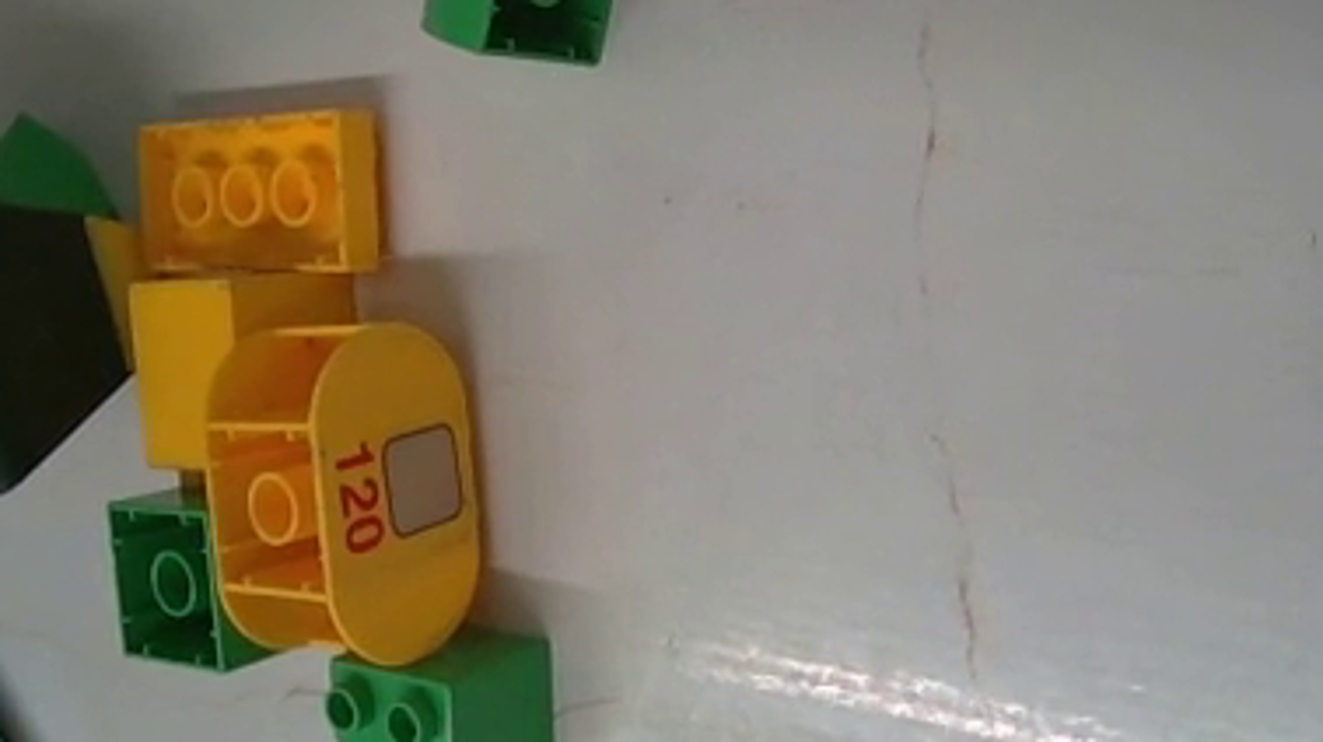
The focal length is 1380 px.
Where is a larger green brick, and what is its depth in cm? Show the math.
Pixel: (176, 621)
Edges: (127, 499), (207, 671)
Apparent size = √((207 - 127)² + (671 - 499)²) = 190 px
Actual size ≈ 3.7 cm
Depth = focal length · actual size / apparent size = 1380 · 3.7 / 190 = 26.9 cm
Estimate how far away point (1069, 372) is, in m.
0.21
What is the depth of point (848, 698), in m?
0.23
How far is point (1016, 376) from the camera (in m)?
0.21
